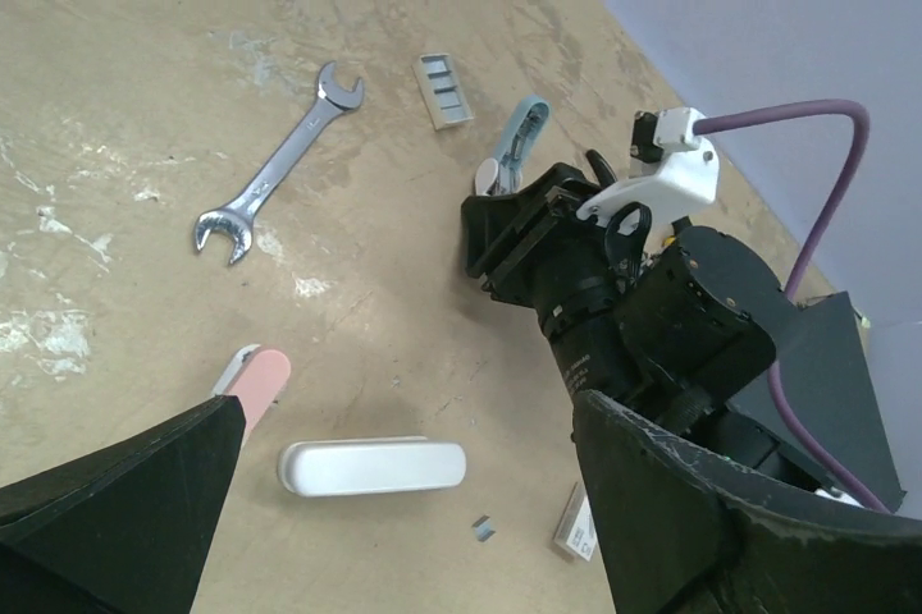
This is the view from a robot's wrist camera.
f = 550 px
The distance from the fingertips to the wrench is 9.0 in.
